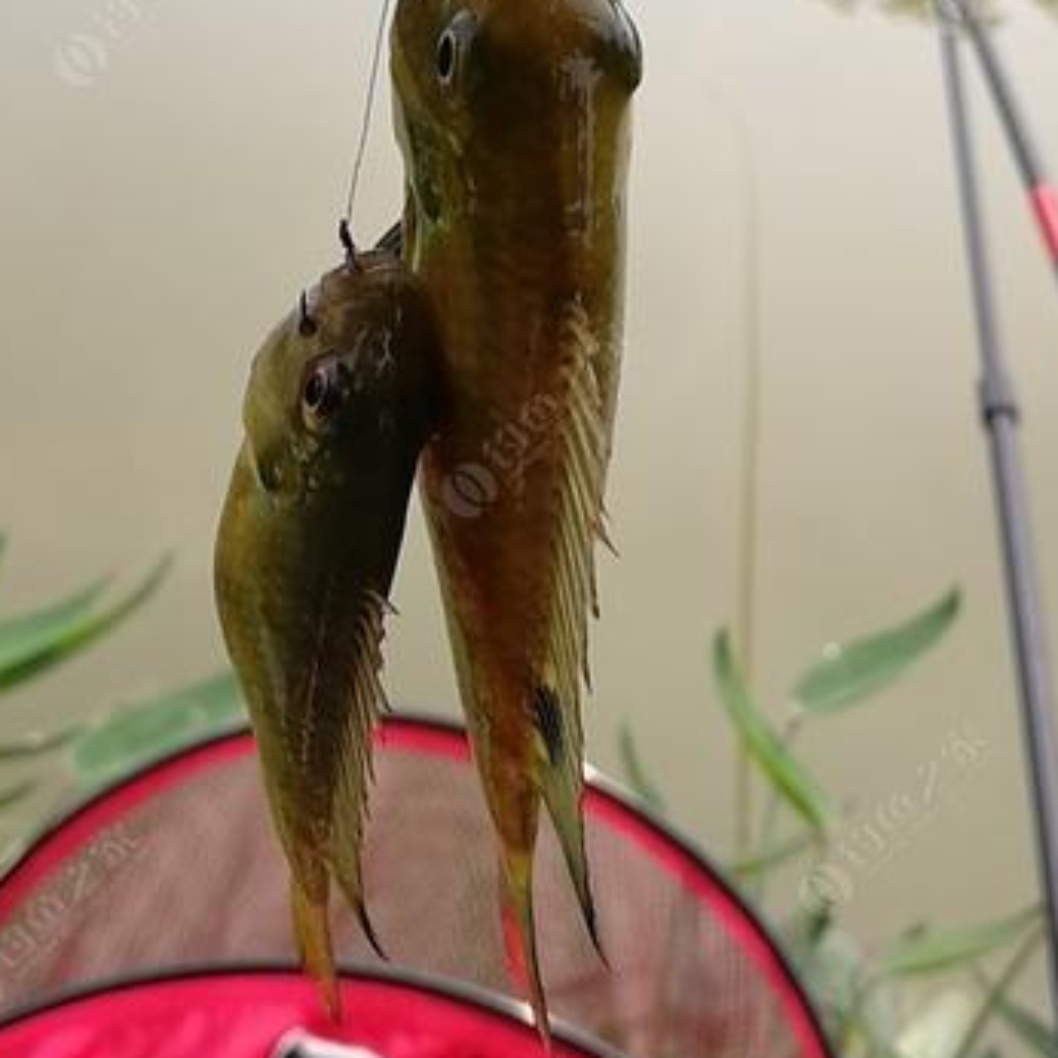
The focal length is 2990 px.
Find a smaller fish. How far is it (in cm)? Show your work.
Position in the image: (325, 564)
Endpoints: (331, 1010), (350, 258)
Size in pixels = sqrt((350 - 331)**2 + (1010 - 258)**2) = 752 px
Actual size ~ 9.5 cm
Depth = focal length * actual size / size in pixels = 2990 * 9.5 / 752 = 37.8 cm
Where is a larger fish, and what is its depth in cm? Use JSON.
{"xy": [521, 307], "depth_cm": 35.7}
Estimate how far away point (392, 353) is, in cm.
36.3
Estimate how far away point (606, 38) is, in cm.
34.6
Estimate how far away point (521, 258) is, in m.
0.354
